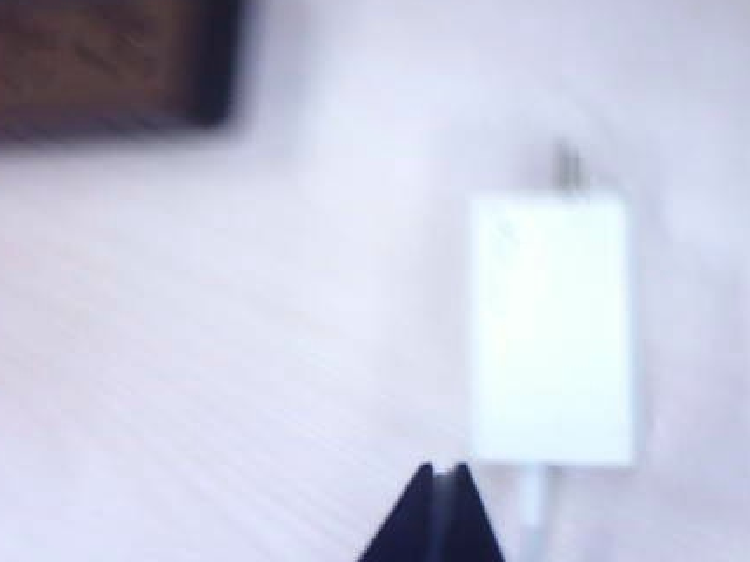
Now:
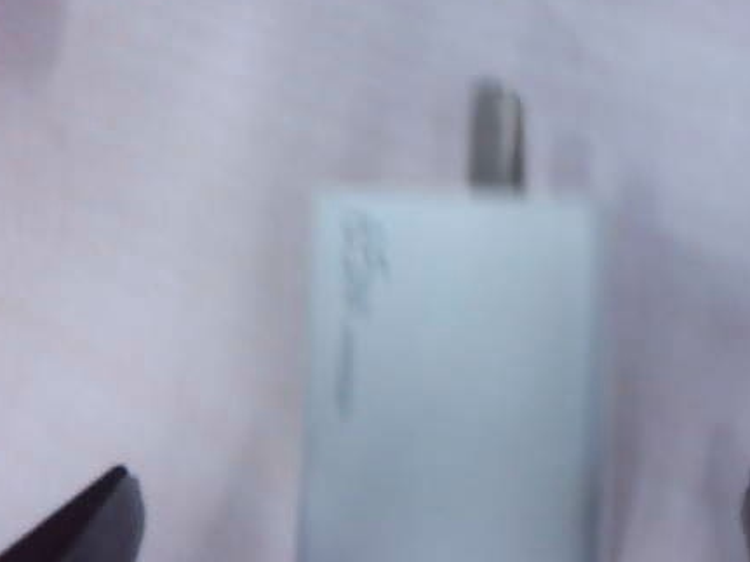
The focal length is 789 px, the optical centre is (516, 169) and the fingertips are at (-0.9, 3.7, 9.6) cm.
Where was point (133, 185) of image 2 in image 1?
[352, 226]
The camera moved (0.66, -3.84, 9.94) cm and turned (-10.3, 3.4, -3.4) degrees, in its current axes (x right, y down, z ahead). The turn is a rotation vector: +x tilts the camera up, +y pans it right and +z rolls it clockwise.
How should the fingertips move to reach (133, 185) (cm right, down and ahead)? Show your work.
In image 1: (352, 226)
Lens distortion: small
With the camera's turn undone = (352, 226) rotated by (10.3, -3.4, 3.4) degrees = (303, 72)
Disparity in x = 303 - 133 = 170 px
Pixels from centre = 303 - 516 = -213 px
Depth = (focal length * move right - pixels from centre * move ahead) / disparity = (789 * 0.66 - (-213) * 9.94) / 170 = (520.74 - (-2117.22)) / 170 = 2637.96 / 170 = 15.5 cm
Right of the camera = (x - centre x) * depth / focal length = (133 - 516) * 15.5 / 789 = -7.5 cm
Down from the camera = (y - centre y) * depth / focal length = (185 - 169) * 15.5 / 789 = 0.3 cm
From the fingertips = (right, down, depth) - fingertips = (-7.5, 0.3, 15.5) - (-0.9, 3.7, 9.6) = (-6.6, -3.4, 5.9) cm
If I closed now, would that point be between the fingertips? no
